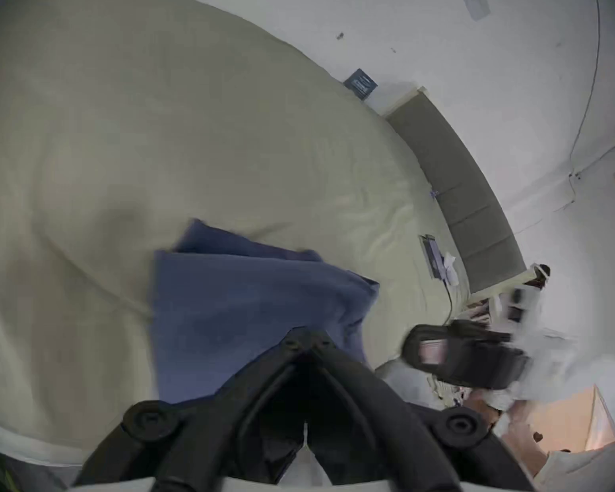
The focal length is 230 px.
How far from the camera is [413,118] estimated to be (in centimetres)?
106.8

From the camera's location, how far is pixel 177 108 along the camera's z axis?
0.220 metres

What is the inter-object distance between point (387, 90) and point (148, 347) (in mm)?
1516

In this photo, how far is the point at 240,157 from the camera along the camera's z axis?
267 mm

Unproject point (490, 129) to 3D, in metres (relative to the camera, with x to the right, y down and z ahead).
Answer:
(1.704, -1.066, 1.444)

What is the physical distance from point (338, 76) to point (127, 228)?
125.5 centimetres

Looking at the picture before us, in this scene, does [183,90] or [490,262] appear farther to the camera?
[490,262]

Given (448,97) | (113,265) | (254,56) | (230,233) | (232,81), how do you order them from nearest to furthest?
(113,265)
(230,233)
(232,81)
(254,56)
(448,97)

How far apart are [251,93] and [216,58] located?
4.75 inches

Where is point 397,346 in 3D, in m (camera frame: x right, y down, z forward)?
(0.166, 0.188, 0.373)

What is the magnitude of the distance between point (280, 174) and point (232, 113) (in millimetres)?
123

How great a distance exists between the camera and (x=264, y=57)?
18.11 inches

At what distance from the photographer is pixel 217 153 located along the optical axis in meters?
0.242

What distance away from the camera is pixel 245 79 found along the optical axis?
0.348 meters

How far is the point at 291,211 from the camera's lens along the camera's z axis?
0.968 feet

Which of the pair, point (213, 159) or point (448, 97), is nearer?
point (213, 159)

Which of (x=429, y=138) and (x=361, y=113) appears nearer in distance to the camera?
(x=361, y=113)

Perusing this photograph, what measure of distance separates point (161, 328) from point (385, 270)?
1.269ft

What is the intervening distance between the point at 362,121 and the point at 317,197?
1.972 feet

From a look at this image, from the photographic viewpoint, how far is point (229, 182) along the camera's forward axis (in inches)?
9.47

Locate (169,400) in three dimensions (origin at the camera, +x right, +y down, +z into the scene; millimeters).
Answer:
(-103, 117, 123)

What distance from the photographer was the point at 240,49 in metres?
0.398

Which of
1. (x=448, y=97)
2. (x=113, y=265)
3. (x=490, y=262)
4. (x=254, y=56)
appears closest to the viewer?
(x=113, y=265)
